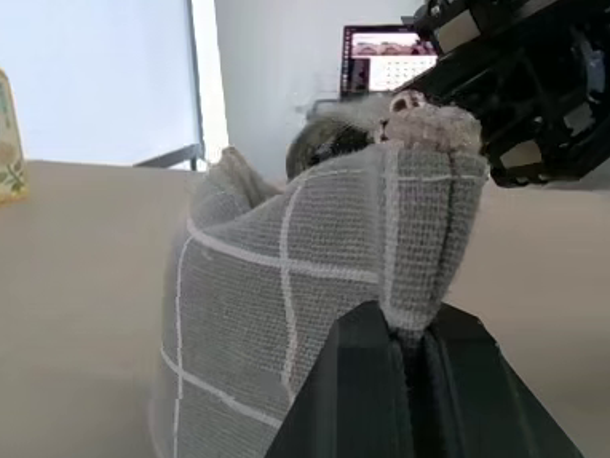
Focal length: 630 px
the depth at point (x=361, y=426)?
0.065 m.

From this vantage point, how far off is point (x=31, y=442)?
0.257 m.

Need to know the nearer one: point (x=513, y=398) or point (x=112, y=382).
Point (x=513, y=398).

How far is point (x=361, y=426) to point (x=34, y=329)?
0.339 m.

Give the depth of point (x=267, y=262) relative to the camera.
0.134 m.

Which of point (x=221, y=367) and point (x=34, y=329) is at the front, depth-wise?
Point (x=221, y=367).

